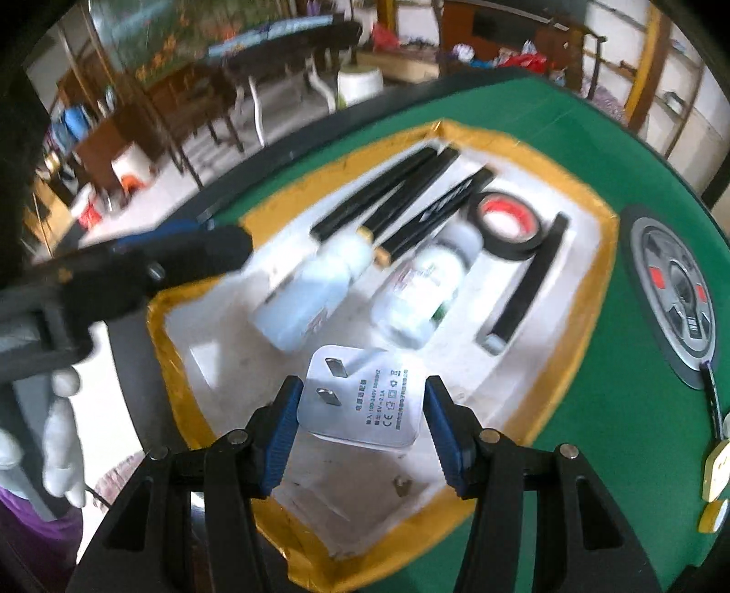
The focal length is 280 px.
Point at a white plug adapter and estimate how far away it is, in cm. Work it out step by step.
Pixel: (359, 397)
Edges: (303, 388), (422, 406)
Size in pixels = √((422 − 303)² + (406 − 388)²) = 120 px
Physical size ≈ 4.5 cm
Distance = focal length × physical size ÷ size in pixels = 280 × 4.5 ÷ 120 = 10.5 cm
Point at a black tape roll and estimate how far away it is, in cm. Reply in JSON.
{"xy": [505, 221], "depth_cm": 18.0}
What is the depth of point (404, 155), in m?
0.218
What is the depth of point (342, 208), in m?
0.191
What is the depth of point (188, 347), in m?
0.162
